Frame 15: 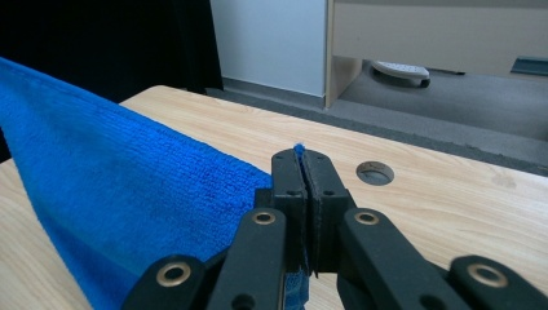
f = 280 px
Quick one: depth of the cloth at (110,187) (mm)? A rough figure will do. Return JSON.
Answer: {"answer_mm": 163}
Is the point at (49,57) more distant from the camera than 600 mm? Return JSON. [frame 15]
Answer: {"answer": true}
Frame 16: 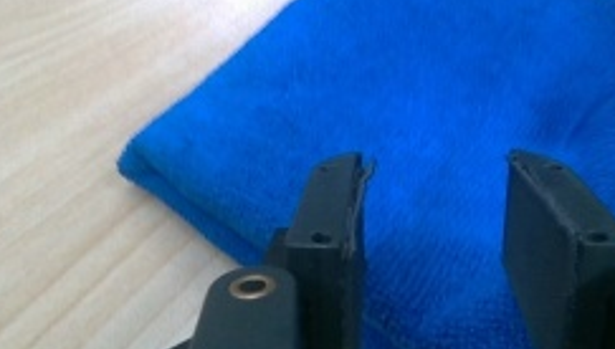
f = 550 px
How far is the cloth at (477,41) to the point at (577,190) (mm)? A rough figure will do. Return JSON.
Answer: {"answer_mm": 97}
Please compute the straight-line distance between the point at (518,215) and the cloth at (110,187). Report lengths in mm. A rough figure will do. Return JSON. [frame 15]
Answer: {"answer_mm": 400}
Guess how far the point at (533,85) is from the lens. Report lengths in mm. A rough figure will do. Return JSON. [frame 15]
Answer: {"answer_mm": 1669}
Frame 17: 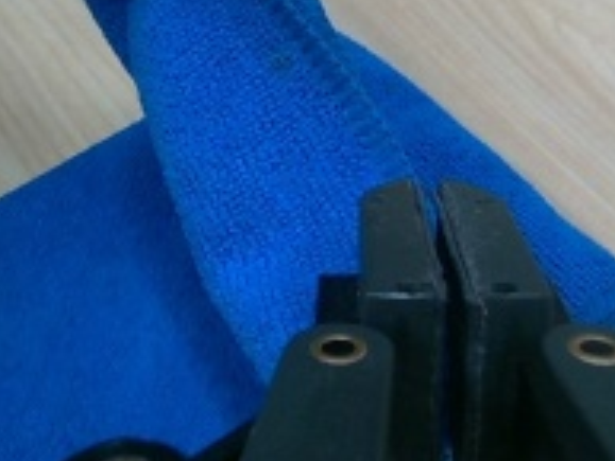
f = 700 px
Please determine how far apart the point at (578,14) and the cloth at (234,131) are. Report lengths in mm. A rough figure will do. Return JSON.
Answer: {"answer_mm": 169}
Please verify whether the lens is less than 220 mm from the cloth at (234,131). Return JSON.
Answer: {"answer": true}
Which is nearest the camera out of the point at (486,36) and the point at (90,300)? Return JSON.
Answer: {"answer": "point at (90,300)"}
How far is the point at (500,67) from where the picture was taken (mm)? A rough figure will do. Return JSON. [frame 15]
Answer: {"answer_mm": 1130}
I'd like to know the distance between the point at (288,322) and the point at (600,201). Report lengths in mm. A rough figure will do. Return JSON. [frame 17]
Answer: {"answer_mm": 120}
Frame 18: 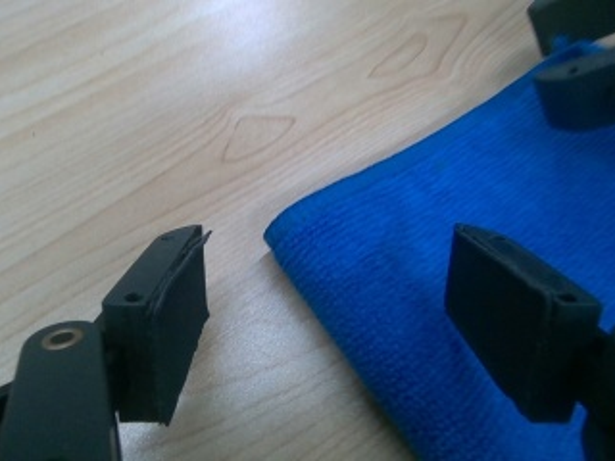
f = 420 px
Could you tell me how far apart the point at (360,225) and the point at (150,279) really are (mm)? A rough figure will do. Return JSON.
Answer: {"answer_mm": 53}
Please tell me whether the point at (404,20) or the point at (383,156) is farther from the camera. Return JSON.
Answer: {"answer": "point at (404,20)"}
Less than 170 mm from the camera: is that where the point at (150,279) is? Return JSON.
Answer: {"answer": true}
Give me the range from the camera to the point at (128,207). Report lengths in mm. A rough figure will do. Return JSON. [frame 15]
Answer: {"answer_mm": 160}
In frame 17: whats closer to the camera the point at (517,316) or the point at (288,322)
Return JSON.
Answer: {"answer": "point at (517,316)"}
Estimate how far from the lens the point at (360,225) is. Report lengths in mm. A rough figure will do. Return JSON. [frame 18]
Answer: {"answer_mm": 105}
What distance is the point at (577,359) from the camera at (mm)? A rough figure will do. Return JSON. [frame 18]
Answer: {"answer_mm": 70}
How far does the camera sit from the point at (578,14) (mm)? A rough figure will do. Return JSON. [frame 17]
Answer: {"answer_mm": 239}
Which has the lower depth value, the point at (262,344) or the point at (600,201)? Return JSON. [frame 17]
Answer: {"answer": "point at (262,344)"}
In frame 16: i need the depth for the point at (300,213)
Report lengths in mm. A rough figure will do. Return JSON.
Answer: {"answer_mm": 86}
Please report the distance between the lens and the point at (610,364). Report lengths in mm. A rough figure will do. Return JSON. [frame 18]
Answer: {"answer_mm": 64}
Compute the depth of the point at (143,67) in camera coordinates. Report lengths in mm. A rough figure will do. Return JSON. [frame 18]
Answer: {"answer_mm": 155}
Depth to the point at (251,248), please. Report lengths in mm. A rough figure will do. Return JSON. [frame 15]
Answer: {"answer_mm": 59}
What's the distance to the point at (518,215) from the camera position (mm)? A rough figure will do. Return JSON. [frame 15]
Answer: {"answer_mm": 311}
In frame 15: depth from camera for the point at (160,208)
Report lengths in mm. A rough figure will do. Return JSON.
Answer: {"answer_mm": 146}
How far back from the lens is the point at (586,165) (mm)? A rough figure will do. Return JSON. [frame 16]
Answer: {"answer_mm": 149}
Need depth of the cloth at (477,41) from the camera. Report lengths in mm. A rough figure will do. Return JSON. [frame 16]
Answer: {"answer_mm": 169}
